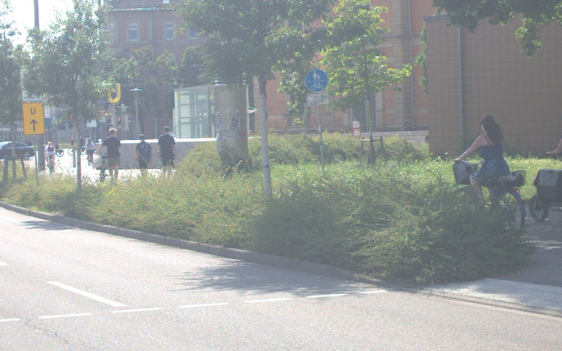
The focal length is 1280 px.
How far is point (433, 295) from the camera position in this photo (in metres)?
13.2

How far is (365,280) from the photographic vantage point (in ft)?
46.5

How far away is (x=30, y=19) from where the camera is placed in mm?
35213

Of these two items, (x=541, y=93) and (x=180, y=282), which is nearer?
(x=180, y=282)

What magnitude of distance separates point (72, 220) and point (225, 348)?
703 inches

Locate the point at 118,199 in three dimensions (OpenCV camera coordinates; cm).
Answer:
(-317, 47, 2497)

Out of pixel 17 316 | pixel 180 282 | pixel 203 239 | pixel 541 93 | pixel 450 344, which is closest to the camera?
pixel 450 344

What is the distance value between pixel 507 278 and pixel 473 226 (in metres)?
0.94

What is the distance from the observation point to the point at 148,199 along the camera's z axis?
888 inches

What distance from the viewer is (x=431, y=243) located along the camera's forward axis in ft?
45.6

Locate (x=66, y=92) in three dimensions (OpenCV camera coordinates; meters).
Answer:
(-4.93, -1.89, 29.36)

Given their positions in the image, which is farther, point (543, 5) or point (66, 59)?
point (66, 59)

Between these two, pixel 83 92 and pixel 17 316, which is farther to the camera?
pixel 83 92

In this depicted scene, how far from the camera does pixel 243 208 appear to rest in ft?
64.7

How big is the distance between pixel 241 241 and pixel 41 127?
18323 millimetres

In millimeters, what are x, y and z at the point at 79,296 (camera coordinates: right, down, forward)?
(-2146, 1283, 13622)

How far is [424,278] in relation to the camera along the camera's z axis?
44.9 ft

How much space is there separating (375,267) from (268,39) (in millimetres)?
5362

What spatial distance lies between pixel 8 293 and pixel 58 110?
2159 centimetres

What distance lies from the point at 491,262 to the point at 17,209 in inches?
808

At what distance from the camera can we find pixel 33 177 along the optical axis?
37547 mm

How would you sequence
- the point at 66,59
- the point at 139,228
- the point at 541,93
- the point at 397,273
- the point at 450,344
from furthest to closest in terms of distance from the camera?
the point at 541,93
the point at 66,59
the point at 139,228
the point at 397,273
the point at 450,344

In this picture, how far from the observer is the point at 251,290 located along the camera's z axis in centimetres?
1404
